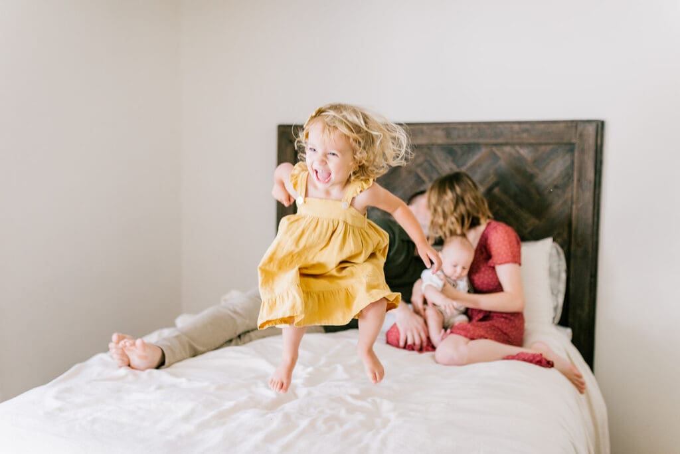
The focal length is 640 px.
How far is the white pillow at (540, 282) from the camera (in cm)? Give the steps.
Opposite edges: (538, 240), (539, 325)
True span ≈ 34.8 cm
Apparent span = √((539 - 538)² + (325 - 240)²) = 85 px
Distance = focal length · true span / apparent span = 640 · 34.8 / 85 = 262.0 cm
